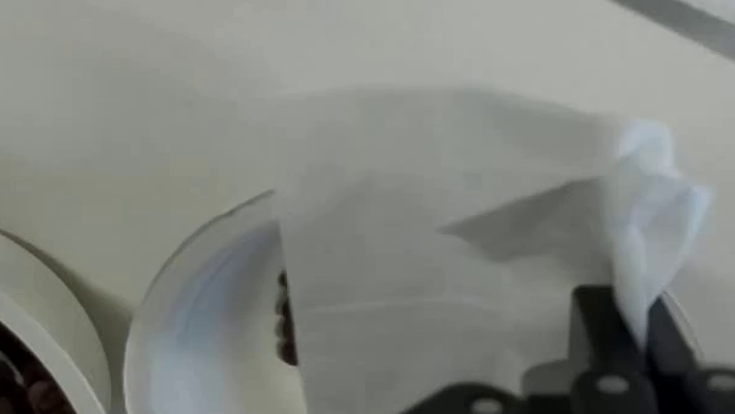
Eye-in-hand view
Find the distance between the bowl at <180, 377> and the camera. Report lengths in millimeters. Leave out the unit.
277

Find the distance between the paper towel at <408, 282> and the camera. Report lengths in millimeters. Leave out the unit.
181

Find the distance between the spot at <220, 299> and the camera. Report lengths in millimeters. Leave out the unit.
274

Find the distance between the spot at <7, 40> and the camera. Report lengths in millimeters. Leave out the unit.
266

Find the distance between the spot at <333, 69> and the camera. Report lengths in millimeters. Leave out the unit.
250

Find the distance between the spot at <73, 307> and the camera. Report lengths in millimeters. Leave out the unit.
288

